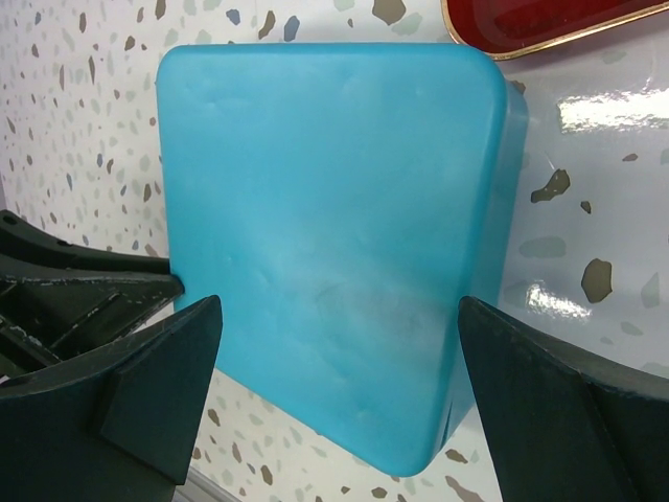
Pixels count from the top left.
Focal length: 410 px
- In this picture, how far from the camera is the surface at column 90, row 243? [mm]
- 491 millimeters
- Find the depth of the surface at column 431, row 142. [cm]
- 15.1 centimeters
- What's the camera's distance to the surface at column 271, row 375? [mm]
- 222 millimeters
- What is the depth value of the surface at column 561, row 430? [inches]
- 3.1 inches
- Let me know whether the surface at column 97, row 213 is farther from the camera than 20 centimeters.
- yes
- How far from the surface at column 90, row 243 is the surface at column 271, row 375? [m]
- 0.387 meters
